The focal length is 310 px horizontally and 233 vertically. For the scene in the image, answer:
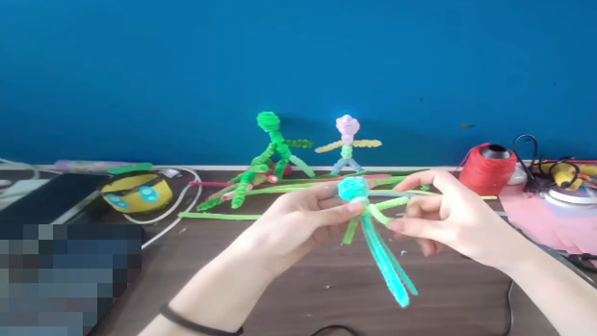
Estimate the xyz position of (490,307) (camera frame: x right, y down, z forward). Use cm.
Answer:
(19.2, 19.2, 26.0)

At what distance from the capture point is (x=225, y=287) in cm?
21.8

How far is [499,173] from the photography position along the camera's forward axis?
36.8 centimetres

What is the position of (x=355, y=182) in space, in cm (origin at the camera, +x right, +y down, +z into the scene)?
(4.9, 1.7, 26.1)

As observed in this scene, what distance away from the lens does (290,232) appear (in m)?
0.228

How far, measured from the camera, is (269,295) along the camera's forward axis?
315mm

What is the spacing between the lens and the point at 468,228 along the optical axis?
195mm

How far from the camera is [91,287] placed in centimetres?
36.9

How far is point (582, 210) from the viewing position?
0.345 metres

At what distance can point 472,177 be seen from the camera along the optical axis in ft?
1.303

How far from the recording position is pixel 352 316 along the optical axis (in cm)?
28.0
